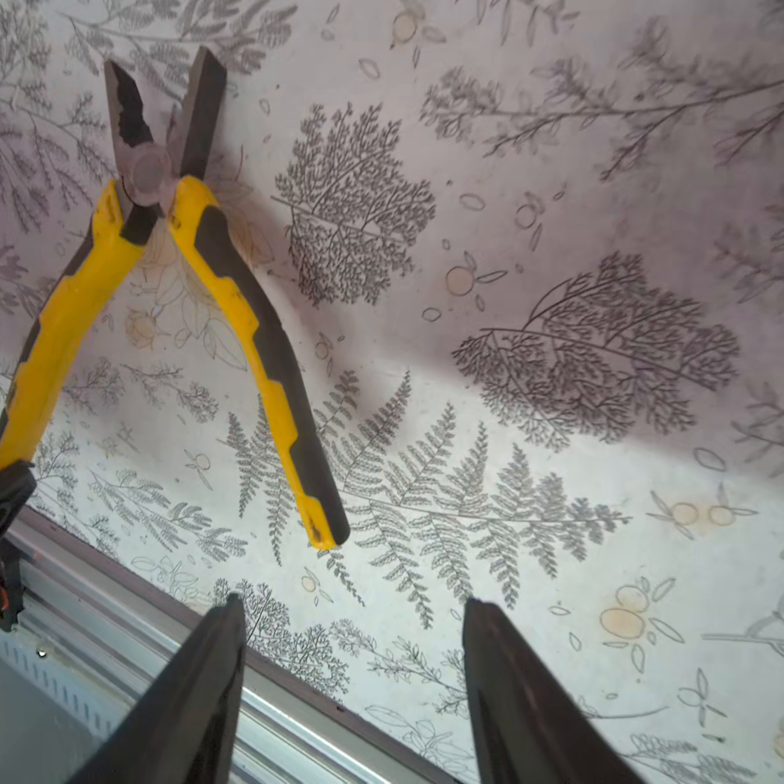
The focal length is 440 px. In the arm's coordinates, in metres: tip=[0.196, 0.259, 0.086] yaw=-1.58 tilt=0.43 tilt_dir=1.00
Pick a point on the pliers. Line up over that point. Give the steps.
Pliers: pixel (155, 189)
Spot straight below the gripper: (426, 478)
Offset right in the picture ≈ -0.095 m
Offset up in the picture ≈ 0.097 m
Picture right, in the arm's axes = (cos(yaw), sin(yaw)) = (cos(-1.58), sin(-1.58)) = (-0.009, -1.000)
Picture up, in the arm's axes = (-sin(yaw), cos(yaw)) = (1.000, -0.009)
Move = offset right × picture right + offset up × picture up = -0.095 × (-0.009, -1.000) + 0.097 × (1.000, -0.009) = (0.098, 0.094) m
Target = tip + move = (0.196, 0.259) + (0.098, 0.094) = (0.294, 0.353) m
Length of the move = √(0.098² + 0.094²) = 0.136 m
Already lined up (within 0.02 m)? 0.136 ≥ 0.02, so no
